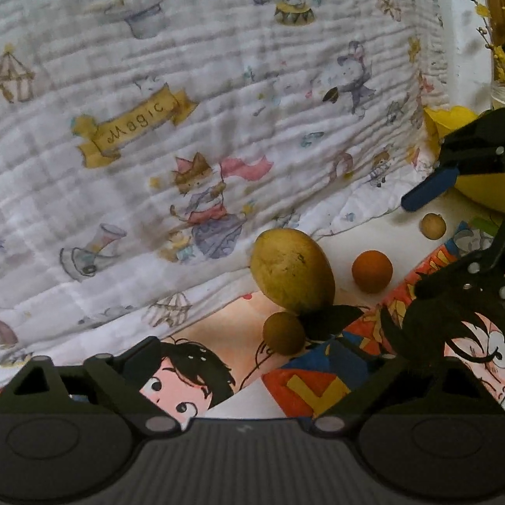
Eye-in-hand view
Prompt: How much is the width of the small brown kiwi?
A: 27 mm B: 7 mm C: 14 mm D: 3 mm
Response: A

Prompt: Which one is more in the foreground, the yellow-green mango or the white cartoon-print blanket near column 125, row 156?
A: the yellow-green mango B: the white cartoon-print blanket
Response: B

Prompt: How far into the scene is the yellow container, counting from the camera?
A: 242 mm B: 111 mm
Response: A

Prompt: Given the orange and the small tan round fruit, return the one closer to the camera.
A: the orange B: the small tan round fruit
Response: A

